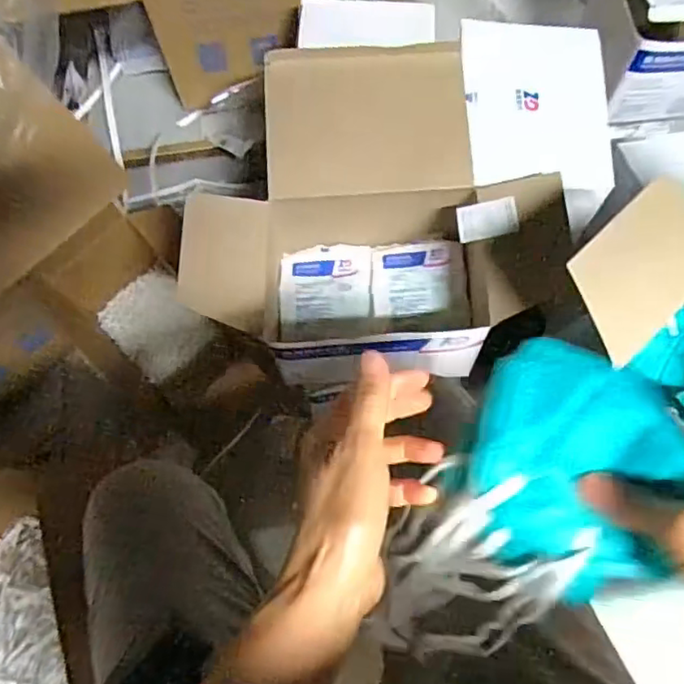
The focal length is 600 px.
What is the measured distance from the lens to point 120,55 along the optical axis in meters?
1.043

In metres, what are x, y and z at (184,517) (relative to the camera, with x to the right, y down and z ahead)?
(-0.138, 0.154, 0.531)

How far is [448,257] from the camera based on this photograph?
822mm

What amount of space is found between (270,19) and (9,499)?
86.2 centimetres

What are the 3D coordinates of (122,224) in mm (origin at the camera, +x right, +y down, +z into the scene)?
(-349, -186, 957)

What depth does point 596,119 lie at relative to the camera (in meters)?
0.783

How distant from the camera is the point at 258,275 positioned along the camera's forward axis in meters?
0.706

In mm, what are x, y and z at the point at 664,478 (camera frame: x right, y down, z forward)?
(166, 71, 312)

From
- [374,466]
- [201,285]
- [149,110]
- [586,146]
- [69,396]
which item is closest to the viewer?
[374,466]

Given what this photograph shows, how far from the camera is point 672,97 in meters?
0.933

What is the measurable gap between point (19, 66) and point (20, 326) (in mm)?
402

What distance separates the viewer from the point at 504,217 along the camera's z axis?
708mm

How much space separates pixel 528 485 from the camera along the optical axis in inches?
13.42

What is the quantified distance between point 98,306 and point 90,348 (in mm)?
70

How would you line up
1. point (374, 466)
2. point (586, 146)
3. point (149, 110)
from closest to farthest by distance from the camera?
point (374, 466) → point (586, 146) → point (149, 110)

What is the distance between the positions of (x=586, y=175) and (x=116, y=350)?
0.758 meters

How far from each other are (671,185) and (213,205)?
18.67 inches

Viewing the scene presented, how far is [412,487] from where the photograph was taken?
37.8 centimetres

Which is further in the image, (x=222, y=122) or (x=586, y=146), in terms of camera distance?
(x=222, y=122)

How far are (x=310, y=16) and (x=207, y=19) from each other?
213 millimetres

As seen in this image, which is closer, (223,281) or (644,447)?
(644,447)

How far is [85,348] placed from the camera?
38.21 inches

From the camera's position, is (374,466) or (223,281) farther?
(223,281)
